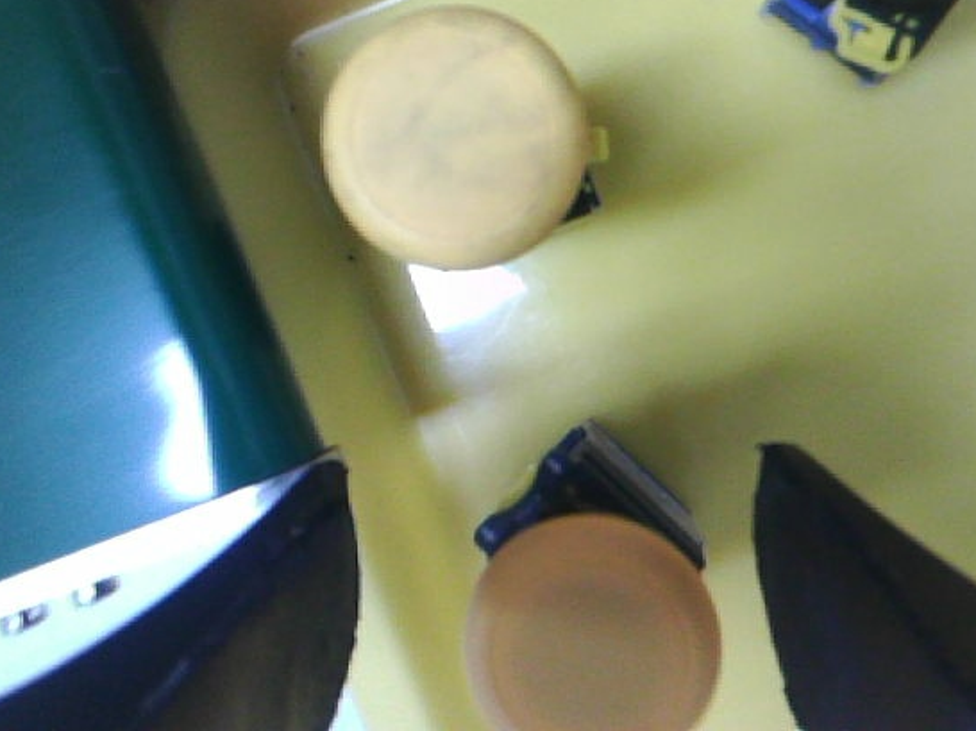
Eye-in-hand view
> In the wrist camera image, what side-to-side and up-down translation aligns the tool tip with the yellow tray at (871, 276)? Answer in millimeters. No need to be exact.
right 74 millimetres, then up 1 millimetre
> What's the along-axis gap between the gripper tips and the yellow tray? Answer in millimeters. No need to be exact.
93 millimetres
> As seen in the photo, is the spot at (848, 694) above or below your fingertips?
below
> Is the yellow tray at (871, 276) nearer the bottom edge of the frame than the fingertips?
no
